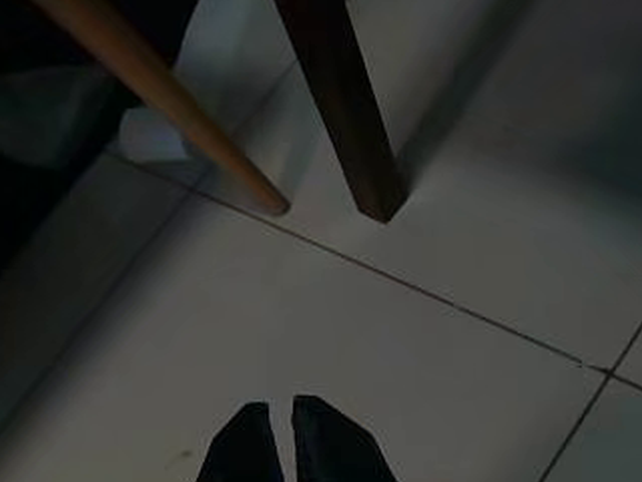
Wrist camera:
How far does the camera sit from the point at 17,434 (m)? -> Its depth is about 0.89 m.
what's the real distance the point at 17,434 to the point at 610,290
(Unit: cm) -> Somewhere around 65 cm.
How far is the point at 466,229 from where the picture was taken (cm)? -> The depth is 86 cm.
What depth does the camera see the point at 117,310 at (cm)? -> Looks like 95 cm.
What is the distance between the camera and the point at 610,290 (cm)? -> Roughly 78 cm from the viewpoint.
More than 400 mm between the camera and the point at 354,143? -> Yes.
